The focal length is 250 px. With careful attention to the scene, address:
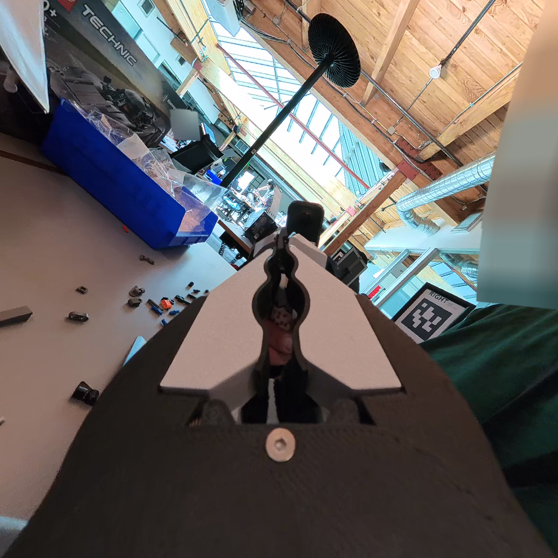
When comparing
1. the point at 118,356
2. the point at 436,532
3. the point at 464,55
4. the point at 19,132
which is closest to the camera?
the point at 436,532

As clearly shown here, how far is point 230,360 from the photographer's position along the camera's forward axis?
0.071 metres

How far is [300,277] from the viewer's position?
0.343ft

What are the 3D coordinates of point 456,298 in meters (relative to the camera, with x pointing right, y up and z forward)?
(0.713, -0.076, 0.980)

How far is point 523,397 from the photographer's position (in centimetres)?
20.5

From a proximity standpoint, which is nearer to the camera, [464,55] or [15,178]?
[15,178]

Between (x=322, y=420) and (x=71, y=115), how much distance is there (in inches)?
24.28

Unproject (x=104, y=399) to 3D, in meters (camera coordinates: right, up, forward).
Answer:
(-0.043, -0.030, 0.062)

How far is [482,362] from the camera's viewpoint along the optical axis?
0.253 meters

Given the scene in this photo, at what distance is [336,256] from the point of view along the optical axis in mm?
2785

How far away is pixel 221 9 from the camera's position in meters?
3.414

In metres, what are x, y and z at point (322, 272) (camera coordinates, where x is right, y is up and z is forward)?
(0.019, 0.003, 0.108)

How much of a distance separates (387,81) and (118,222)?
14.589 feet

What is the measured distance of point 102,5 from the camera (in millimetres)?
377

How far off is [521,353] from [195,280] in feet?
1.604

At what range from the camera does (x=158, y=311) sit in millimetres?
332

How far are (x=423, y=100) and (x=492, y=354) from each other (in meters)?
4.267

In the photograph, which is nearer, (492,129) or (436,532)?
(436,532)

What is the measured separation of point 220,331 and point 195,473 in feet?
0.127

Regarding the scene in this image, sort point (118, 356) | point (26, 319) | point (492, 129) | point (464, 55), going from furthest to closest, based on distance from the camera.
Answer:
point (492, 129)
point (464, 55)
point (118, 356)
point (26, 319)

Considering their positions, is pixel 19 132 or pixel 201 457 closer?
pixel 201 457

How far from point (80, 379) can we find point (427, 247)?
496.9 cm

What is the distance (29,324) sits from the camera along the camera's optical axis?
0.205 metres
